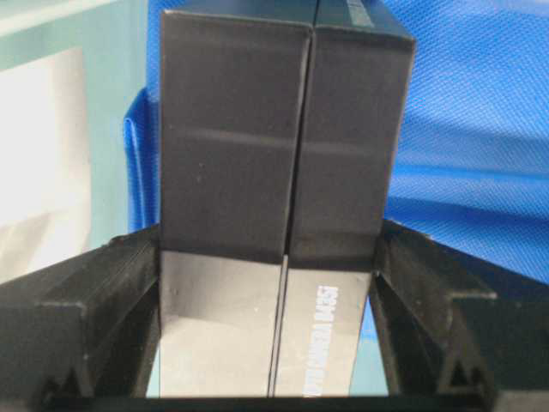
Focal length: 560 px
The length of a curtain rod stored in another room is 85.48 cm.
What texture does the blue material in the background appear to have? The blue material has a fine woven texture.
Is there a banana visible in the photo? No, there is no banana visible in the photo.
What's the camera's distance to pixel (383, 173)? 12.0 centimeters
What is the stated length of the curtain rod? 85.48 cm
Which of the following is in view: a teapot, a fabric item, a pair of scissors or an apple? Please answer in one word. Fabric
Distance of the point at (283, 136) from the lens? 11.7 centimeters
